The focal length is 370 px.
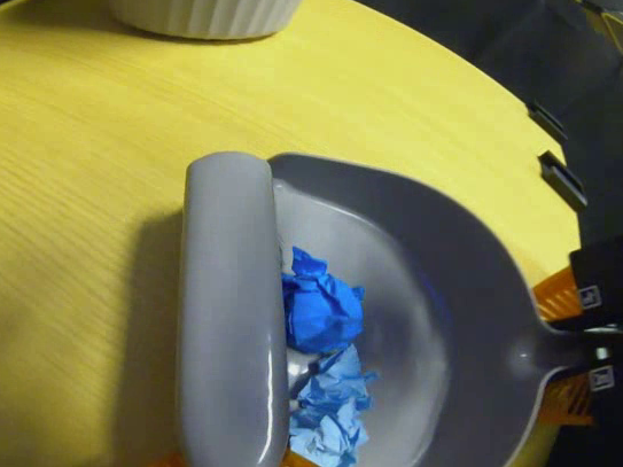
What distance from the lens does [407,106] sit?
1.075ft

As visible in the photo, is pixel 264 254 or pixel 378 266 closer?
pixel 264 254

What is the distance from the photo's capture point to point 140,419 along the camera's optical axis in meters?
0.136

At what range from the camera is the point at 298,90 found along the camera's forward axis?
288 millimetres

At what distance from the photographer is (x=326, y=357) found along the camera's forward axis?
161 millimetres

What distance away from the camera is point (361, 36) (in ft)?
1.268

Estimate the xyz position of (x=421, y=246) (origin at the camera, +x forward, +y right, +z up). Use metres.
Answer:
(0.206, 0.064, -0.007)

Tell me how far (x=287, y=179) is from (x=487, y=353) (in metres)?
0.158

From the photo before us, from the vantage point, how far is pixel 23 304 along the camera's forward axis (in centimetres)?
13.9

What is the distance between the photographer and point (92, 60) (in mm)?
231

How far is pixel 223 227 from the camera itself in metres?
0.124

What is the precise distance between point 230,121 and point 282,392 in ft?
0.690

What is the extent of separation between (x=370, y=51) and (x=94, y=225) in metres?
0.356

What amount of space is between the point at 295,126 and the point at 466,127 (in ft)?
0.659

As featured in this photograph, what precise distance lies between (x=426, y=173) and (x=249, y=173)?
186 mm

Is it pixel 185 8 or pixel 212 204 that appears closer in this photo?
pixel 212 204

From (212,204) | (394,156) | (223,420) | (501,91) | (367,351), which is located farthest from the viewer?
(501,91)

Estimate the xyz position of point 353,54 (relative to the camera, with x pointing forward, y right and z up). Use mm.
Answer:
(351, 55, 218)

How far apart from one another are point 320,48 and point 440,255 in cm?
27.0

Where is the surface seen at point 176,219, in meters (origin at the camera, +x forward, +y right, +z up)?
(0.194, -0.075, 0.010)

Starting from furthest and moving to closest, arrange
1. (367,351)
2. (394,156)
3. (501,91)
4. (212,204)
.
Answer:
(501,91)
(394,156)
(367,351)
(212,204)

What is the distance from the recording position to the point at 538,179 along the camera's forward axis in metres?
0.369

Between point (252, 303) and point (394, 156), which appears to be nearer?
point (252, 303)
